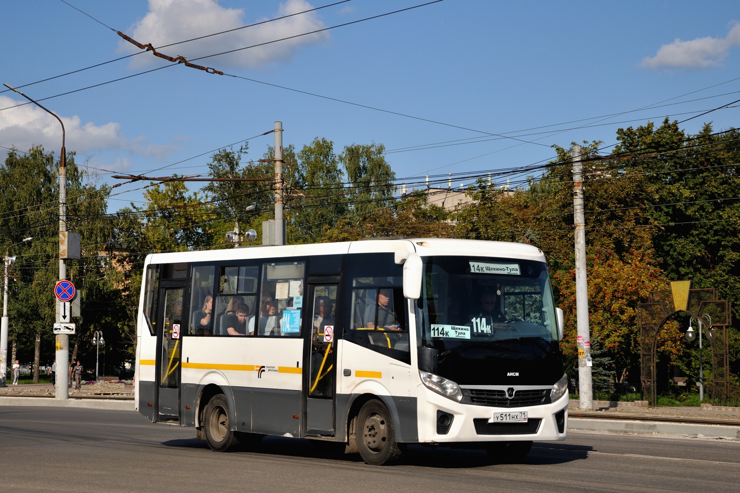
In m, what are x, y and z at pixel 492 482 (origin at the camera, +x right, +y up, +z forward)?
(1.38, -2.67, 10.53)

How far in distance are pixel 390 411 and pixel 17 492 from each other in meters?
4.55

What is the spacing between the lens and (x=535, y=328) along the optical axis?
1239cm

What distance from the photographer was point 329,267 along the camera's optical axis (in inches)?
530

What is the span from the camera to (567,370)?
42812 millimetres

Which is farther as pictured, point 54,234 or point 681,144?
point 54,234

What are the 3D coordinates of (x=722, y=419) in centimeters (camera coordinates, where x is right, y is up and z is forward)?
(912, -447, 2409)

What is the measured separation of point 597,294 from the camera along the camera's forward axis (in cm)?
3991

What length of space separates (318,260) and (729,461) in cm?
635

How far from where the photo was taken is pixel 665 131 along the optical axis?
54.4 m

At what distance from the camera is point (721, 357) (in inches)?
1234

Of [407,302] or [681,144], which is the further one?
[681,144]

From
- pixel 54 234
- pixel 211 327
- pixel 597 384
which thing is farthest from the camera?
pixel 54 234

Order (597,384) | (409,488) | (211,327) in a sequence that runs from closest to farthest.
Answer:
(409,488) → (211,327) → (597,384)

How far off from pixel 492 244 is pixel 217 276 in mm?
4983

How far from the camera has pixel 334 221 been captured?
70688 mm

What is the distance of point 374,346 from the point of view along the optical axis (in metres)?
12.4

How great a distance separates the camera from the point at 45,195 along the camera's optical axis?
7056 centimetres

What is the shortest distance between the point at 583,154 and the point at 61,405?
2024 cm

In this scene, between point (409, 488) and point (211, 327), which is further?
point (211, 327)

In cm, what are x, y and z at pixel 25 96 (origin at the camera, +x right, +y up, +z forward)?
(-1212, 527, 3284)

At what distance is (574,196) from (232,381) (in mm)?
16626

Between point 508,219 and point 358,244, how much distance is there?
1539 inches
